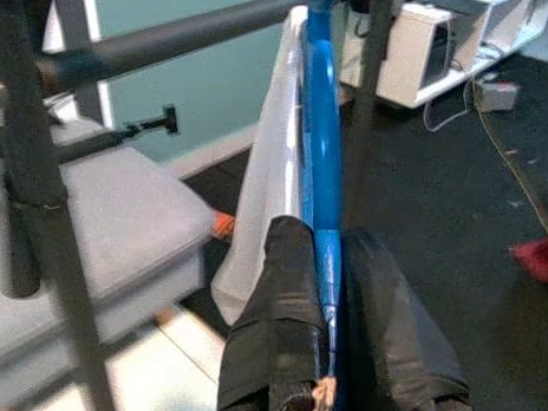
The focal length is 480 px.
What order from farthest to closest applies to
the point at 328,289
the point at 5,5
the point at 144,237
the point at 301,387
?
the point at 144,237 > the point at 5,5 > the point at 328,289 > the point at 301,387

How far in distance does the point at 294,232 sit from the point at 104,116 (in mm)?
1197

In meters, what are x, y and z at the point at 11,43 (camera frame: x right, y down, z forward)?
(-0.085, -0.053, 0.153)

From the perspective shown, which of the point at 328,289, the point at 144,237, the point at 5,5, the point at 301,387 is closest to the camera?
the point at 301,387

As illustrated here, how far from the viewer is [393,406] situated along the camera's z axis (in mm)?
63

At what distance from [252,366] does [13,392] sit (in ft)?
2.856

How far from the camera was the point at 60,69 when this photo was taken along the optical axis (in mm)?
176

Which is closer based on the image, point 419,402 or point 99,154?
point 419,402

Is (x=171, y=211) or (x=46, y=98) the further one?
(x=171, y=211)

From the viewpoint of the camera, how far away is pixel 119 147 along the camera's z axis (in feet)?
3.374

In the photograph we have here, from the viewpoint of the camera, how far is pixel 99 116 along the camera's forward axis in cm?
116.8

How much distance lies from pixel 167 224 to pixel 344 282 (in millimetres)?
792

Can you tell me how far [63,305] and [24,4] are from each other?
5.78 inches

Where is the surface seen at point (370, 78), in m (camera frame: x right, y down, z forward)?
(0.101, -0.133, 0.495)

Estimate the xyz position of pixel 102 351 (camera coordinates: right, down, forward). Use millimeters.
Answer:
(-99, 84, 280)

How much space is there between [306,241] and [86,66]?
14.2 cm

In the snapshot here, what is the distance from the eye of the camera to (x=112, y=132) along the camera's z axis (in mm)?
1022

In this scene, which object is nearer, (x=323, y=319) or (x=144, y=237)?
(x=323, y=319)

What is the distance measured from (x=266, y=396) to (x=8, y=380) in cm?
84.4

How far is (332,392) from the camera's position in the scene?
6.3 cm

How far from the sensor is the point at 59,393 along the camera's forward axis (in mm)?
956

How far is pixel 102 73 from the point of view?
0.194 meters

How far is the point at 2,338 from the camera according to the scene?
684 millimetres
